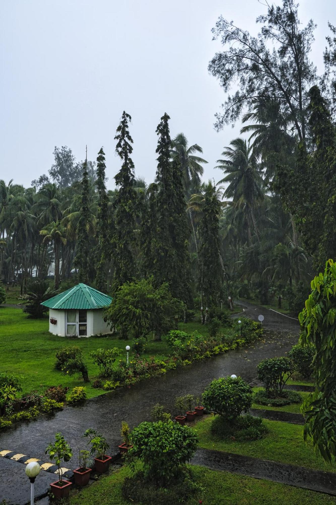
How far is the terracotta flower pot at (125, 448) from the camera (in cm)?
860.9
